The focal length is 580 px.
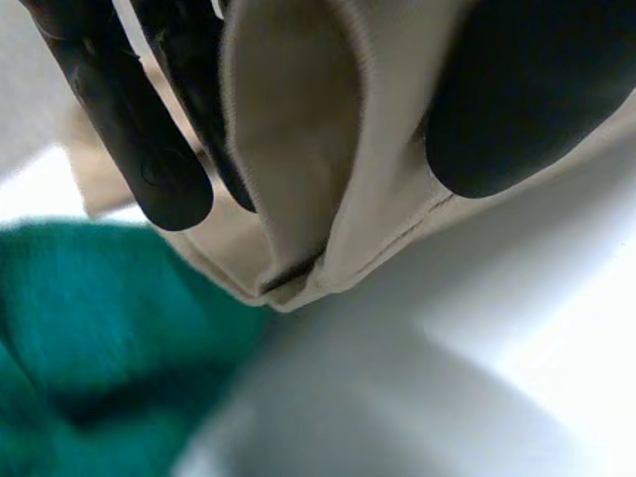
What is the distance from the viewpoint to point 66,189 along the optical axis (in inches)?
20.88

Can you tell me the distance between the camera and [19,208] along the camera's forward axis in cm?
52.8

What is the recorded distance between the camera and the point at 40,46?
22.89 inches

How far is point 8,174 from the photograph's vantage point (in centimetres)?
59.8

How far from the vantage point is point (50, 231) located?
203 mm
